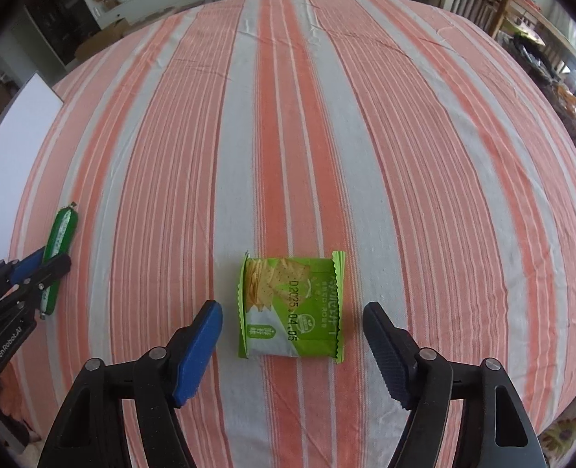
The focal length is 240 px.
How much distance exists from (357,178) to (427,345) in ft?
0.354

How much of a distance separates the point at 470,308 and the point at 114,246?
240mm

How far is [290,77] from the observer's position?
0.177 meters

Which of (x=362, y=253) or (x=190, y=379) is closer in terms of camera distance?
(x=190, y=379)

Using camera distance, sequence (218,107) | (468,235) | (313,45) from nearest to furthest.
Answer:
(468,235), (218,107), (313,45)

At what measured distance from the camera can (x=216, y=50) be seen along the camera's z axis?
206 millimetres

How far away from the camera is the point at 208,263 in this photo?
0.132m

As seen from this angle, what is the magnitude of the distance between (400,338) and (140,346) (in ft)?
0.472

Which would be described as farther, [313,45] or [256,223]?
[313,45]

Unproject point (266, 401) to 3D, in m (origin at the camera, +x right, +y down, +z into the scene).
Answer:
(-0.012, 0.089, 0.106)

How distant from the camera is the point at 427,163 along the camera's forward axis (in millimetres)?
142

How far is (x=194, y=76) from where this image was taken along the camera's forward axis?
19.1cm

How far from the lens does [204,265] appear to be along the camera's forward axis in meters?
0.132

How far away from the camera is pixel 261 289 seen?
11.3 cm

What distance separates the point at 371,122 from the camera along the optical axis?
156 mm

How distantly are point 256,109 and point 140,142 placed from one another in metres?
0.103

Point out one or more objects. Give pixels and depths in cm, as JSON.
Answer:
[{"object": "green cracker packet", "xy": [291, 303], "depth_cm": 11.0}]

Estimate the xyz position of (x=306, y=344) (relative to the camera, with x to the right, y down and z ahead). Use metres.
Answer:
(0.009, 0.051, 0.104)
